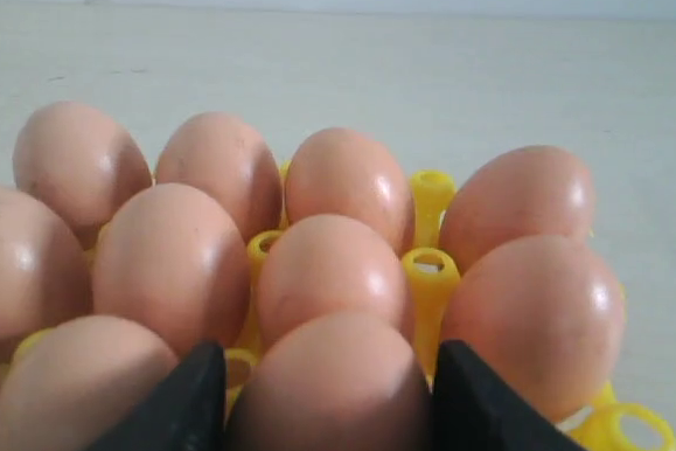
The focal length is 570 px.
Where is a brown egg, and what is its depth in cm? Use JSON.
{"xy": [328, 441], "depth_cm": 9.5}
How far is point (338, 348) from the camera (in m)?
0.10
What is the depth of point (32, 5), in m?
0.44
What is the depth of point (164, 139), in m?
0.30
